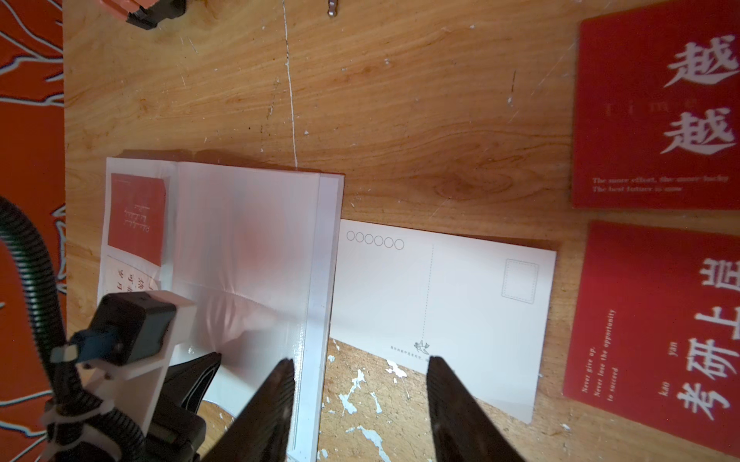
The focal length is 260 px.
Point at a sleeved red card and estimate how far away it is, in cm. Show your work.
Position in the image: (137, 193)
Endpoints: (134, 254), (139, 176)
Span in the image = √((139 - 134)² + (254 - 176)²) = 78 px
Actual span ≈ 9.3 cm
Distance = focal length × actual span / span in the image = 260 × 9.3 / 78 = 31.0 cm
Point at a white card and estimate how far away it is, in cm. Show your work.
Position in the image: (445, 295)
Endpoints: (332, 306), (543, 337)
Span in the image = √((543 - 332)² + (337 - 306)²) = 213 px
Actual span ≈ 14.3 cm
Distance = focal length × actual span / span in the image = 260 × 14.3 / 213 = 17.5 cm
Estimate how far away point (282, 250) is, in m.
0.235
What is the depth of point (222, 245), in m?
0.270
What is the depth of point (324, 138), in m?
0.215
